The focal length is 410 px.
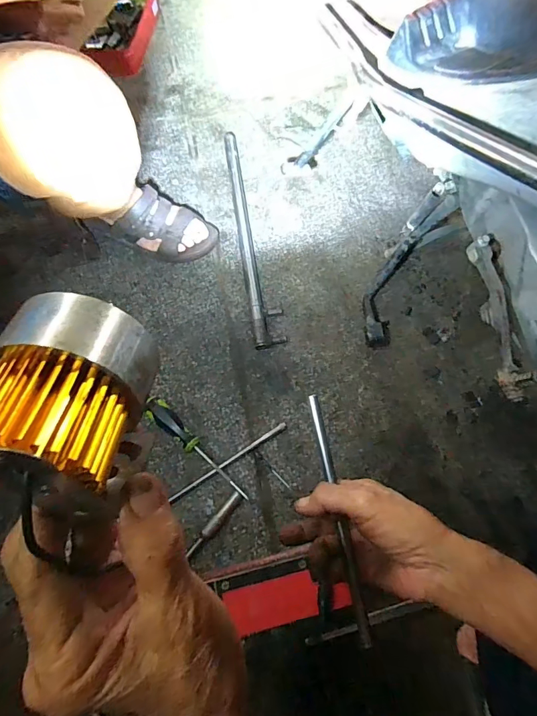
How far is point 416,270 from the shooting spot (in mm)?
775

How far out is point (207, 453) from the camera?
2.111 ft

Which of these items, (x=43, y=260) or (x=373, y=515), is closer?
(x=373, y=515)

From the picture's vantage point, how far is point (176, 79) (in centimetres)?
98.3

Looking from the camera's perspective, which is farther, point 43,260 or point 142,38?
point 142,38

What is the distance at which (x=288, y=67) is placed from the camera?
3.251 ft

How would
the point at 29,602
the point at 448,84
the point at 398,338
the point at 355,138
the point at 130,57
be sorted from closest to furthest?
the point at 29,602 → the point at 448,84 → the point at 398,338 → the point at 355,138 → the point at 130,57

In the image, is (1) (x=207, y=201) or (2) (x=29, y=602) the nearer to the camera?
(2) (x=29, y=602)

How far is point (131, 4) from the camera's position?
1.038m

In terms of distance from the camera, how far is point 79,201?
459 mm

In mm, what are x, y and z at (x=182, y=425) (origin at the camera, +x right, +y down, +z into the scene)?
(-135, 106, 646)

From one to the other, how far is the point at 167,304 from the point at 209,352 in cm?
12.4

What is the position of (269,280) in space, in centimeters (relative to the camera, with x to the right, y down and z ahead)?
(0.2, -14.4, 76.8)

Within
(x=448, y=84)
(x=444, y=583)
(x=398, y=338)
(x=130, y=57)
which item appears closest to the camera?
(x=444, y=583)

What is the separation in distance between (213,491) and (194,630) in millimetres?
486

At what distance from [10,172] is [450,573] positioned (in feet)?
1.674

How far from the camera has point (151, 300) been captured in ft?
2.445

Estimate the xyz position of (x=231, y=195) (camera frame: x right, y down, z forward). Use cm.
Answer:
(-7.6, -33.2, 84.3)

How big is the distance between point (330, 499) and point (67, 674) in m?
0.198

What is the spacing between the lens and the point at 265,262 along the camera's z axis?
2.568 ft

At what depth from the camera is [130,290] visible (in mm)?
751

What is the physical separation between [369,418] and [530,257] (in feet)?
1.121

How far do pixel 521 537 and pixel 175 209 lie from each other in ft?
2.618
